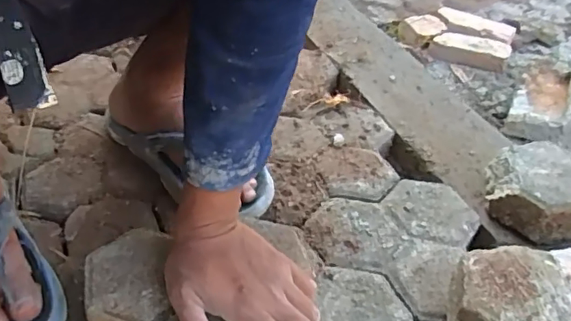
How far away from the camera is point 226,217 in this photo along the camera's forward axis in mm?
426

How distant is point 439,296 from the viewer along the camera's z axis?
53.4cm

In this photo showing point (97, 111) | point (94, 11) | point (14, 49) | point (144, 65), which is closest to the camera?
point (14, 49)

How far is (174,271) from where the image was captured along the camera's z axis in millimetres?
400

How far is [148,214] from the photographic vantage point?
1.860ft

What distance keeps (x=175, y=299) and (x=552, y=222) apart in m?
0.407

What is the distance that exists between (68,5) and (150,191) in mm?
246

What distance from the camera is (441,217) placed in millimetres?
615

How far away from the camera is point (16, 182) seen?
590 mm

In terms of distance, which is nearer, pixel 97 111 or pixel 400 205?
pixel 400 205

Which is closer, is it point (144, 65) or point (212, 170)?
point (212, 170)

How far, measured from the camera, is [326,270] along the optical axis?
0.535 metres

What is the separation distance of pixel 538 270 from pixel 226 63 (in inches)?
12.72

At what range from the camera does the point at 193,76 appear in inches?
15.21

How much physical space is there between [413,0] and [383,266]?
4.740 ft

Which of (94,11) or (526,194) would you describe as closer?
(94,11)

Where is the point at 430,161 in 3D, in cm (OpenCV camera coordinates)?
(18.4, 0.1, 71.0)

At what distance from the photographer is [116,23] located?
1.544 feet

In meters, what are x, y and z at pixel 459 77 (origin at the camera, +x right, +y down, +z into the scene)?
(0.442, -0.215, 1.429)

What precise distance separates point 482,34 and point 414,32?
0.580 ft

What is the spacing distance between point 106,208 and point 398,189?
1.118ft

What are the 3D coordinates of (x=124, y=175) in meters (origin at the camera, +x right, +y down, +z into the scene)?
(-0.196, 0.018, 0.614)

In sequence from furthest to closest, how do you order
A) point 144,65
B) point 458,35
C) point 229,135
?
point 458,35, point 144,65, point 229,135
